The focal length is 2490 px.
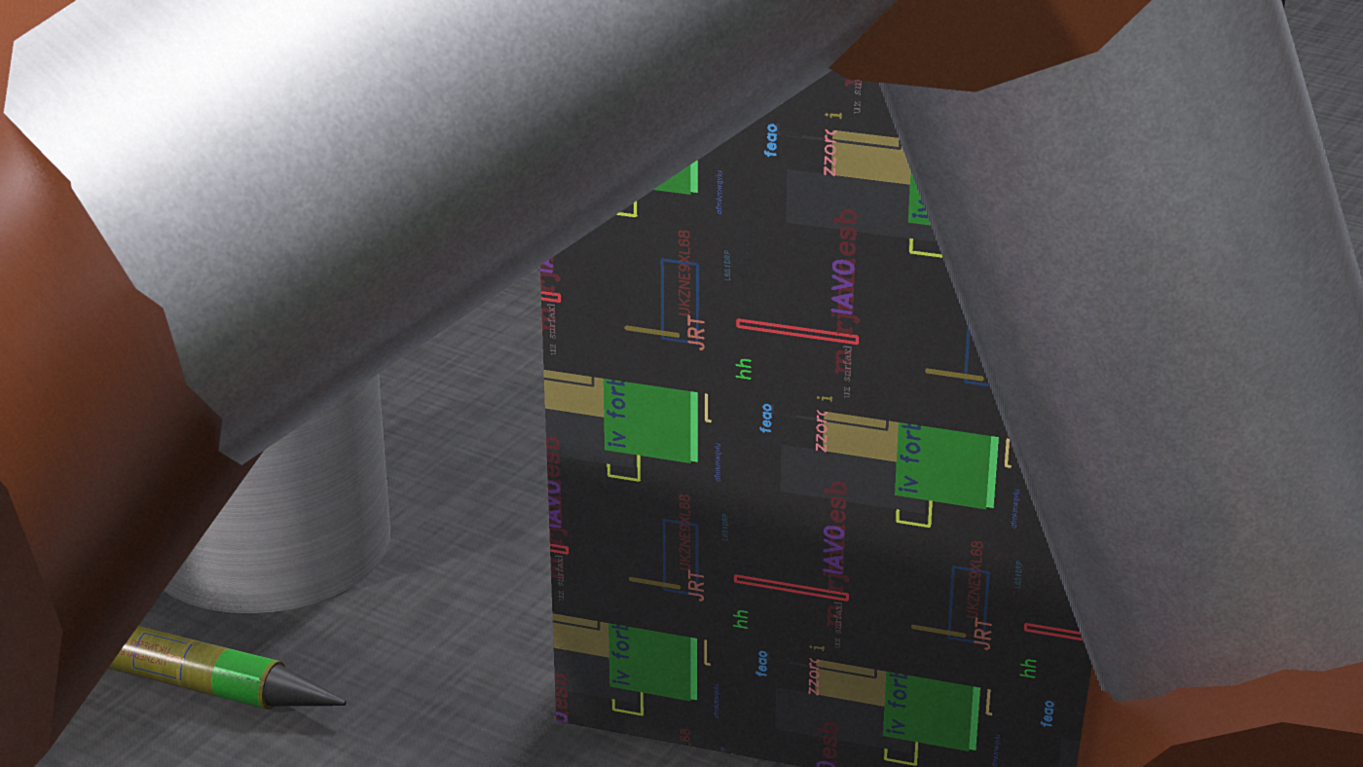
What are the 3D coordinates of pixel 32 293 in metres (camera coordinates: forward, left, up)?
(0.374, 0.098, 0.014)

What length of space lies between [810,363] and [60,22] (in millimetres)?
303

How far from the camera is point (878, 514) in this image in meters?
0.697

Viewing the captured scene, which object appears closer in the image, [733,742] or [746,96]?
[746,96]

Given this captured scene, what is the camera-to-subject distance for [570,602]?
0.745 meters

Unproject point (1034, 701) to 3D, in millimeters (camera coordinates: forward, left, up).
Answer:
(713, -101, -91)

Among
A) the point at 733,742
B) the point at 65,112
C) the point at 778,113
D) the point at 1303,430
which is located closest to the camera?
the point at 65,112

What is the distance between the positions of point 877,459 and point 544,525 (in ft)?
0.674

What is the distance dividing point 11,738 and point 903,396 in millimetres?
344

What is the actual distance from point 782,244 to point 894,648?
5.16 inches

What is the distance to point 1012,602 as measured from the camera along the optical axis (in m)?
0.699

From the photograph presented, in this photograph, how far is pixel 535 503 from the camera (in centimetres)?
87.6

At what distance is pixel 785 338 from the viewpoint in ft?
2.223

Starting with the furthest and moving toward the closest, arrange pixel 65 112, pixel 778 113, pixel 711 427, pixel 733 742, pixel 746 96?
1. pixel 733 742
2. pixel 711 427
3. pixel 778 113
4. pixel 746 96
5. pixel 65 112

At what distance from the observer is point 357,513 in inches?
32.41

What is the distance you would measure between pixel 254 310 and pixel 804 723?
14.59 inches

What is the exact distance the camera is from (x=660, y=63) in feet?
1.413

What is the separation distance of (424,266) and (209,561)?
41.2 centimetres

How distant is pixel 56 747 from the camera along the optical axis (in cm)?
76.0

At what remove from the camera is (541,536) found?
858 millimetres

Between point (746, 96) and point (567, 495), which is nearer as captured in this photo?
point (746, 96)

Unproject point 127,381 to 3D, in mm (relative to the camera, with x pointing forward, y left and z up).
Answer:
(385, 86, 0)

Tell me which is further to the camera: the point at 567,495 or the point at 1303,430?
the point at 567,495
